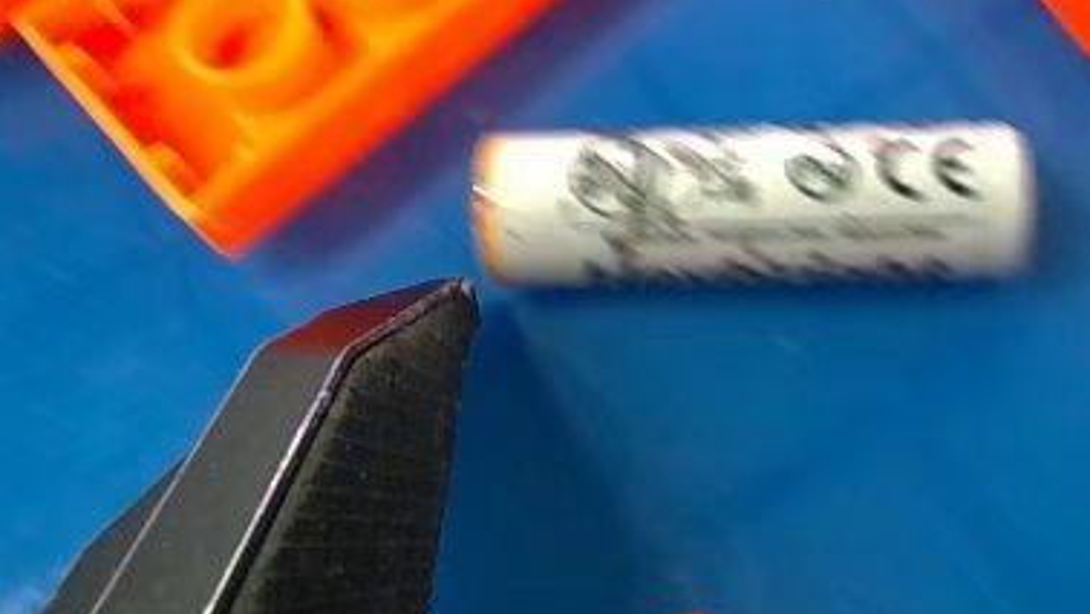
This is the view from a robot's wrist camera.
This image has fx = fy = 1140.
the battery near [918, 203] measured length: 4.9 cm
